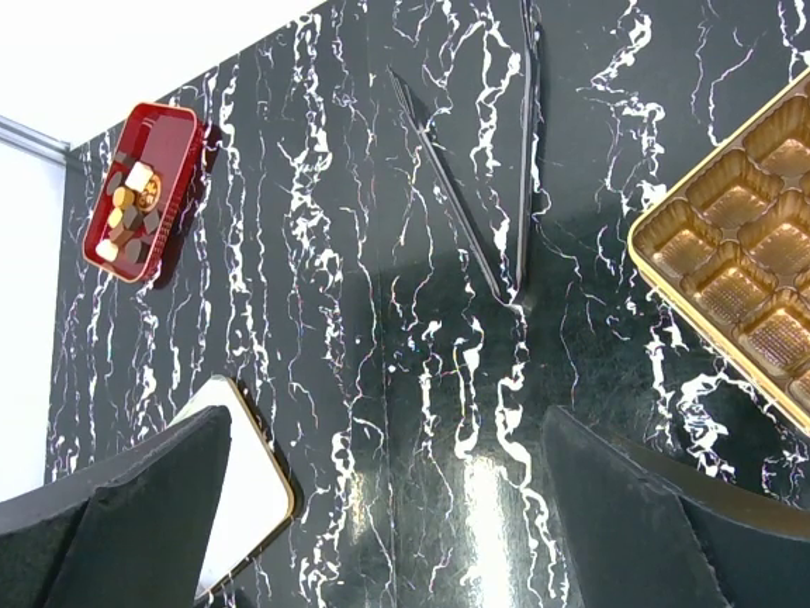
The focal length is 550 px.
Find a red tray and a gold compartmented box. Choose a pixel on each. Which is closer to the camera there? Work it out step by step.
Red tray: at (162, 137), depth ~ 76.4 cm
Gold compartmented box: at (737, 247), depth ~ 35.1 cm
Comparison: 35.1 < 76.4
Answer: gold compartmented box
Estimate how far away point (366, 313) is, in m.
0.54
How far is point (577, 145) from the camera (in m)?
0.46
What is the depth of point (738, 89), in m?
0.40
